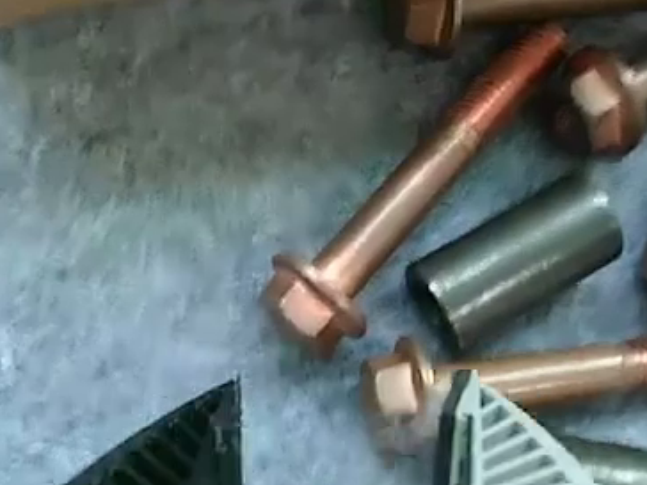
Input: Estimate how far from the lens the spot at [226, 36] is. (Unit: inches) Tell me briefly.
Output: 6.0 inches.
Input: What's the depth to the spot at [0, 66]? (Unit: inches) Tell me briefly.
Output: Somewhere near 5.8 inches.
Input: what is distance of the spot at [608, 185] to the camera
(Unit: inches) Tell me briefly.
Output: Maybe 6.0 inches.
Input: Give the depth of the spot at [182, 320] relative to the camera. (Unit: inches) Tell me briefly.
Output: Maybe 5.6 inches.
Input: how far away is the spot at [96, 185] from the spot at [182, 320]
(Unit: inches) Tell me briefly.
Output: Roughly 1.2 inches.
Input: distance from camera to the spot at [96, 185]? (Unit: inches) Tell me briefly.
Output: Roughly 5.7 inches.
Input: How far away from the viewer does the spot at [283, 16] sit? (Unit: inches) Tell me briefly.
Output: It's 6.0 inches away.
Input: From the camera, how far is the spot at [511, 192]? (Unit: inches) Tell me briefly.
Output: About 6.0 inches.
